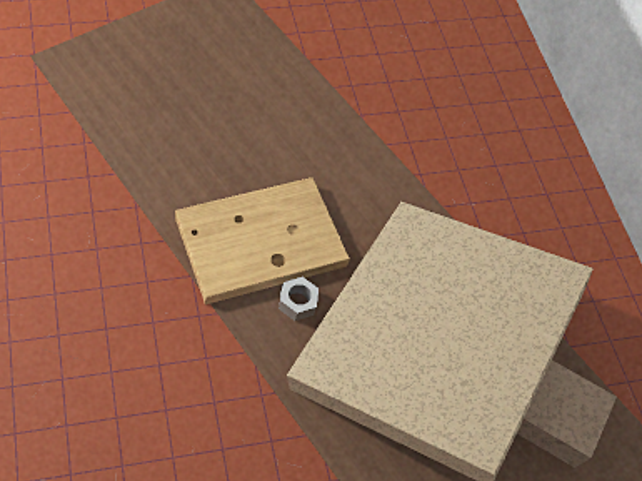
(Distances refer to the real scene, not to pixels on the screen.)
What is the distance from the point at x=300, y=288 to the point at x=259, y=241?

5 cm

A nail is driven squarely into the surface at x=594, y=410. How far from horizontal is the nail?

90 deg

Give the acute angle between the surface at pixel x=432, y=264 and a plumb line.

75 deg

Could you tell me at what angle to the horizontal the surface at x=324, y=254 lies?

1 deg

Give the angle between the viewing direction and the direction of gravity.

33 deg

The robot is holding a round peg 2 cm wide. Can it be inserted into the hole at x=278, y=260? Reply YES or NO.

NO

